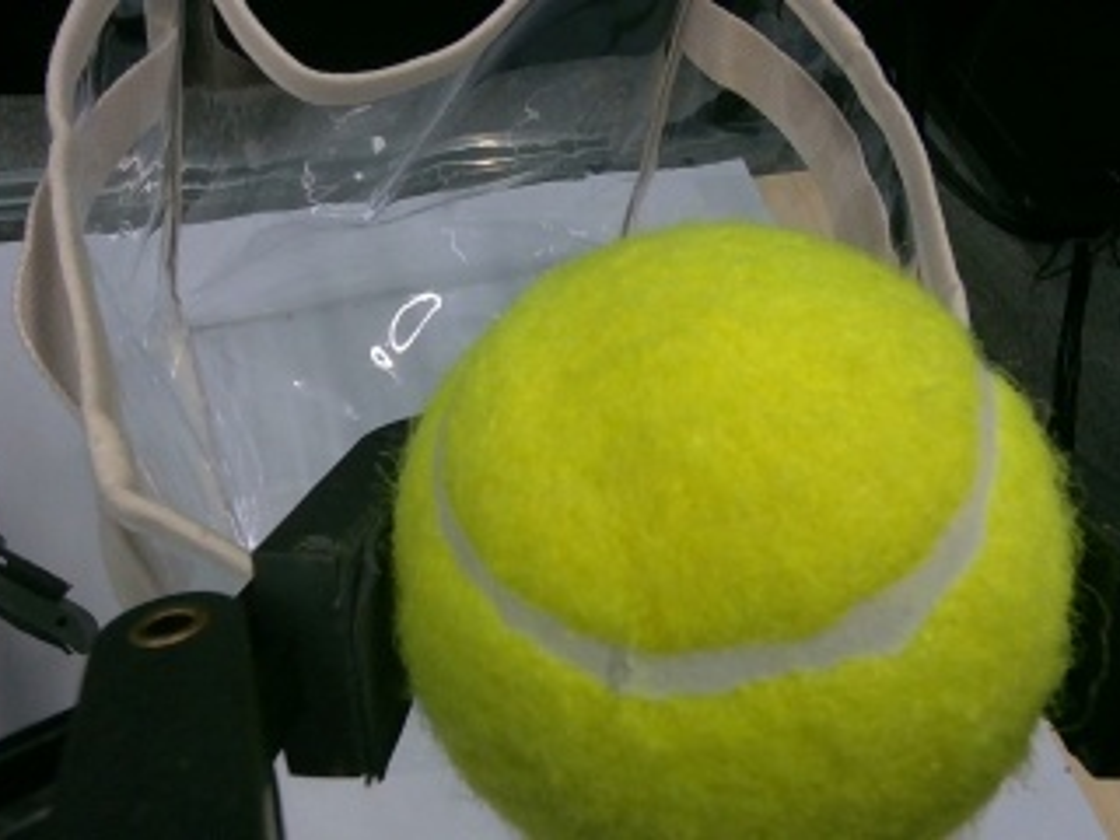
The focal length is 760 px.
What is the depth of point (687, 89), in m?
0.334
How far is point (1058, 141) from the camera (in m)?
1.420
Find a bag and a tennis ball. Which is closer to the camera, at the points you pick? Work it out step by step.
Bag: at (299, 218), depth ≈ 40.5 cm
Tennis ball: at (736, 533), depth ≈ 5.7 cm
Compare the depths: 5.7 < 40.5
Closer: tennis ball
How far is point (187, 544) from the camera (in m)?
0.126
